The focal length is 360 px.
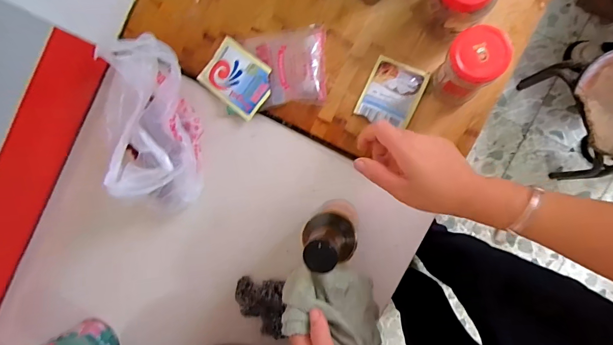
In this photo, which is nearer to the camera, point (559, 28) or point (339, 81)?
point (339, 81)

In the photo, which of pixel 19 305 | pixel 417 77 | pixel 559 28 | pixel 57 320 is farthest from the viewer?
pixel 559 28

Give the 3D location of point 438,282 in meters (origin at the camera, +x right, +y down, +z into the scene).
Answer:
(0.370, 0.309, 0.999)

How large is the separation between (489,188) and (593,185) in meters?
1.165

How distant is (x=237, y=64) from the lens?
57.4 cm

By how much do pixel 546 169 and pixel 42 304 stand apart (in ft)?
4.810

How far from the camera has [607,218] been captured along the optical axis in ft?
0.928

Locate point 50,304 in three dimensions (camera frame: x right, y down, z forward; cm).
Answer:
(-53.5, 27.6, 74.1)

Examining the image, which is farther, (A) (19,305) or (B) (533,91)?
(B) (533,91)

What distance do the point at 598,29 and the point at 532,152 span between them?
0.467m

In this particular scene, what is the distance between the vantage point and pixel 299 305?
38.4cm

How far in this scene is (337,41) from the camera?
0.556 metres

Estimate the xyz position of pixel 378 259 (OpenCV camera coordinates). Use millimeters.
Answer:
(114, 139, 564)

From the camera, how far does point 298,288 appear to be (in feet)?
1.282

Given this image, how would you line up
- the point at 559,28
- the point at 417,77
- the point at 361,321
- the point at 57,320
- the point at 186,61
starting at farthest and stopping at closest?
the point at 559,28 → the point at 57,320 → the point at 186,61 → the point at 417,77 → the point at 361,321

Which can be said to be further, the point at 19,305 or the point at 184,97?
the point at 19,305

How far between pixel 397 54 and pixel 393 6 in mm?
75

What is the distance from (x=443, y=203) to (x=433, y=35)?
1.007 feet

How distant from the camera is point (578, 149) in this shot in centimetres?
119.4

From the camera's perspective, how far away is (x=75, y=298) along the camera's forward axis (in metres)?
0.761

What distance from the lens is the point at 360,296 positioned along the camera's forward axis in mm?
421

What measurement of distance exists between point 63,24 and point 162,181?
269 millimetres

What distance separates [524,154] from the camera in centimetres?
122.1
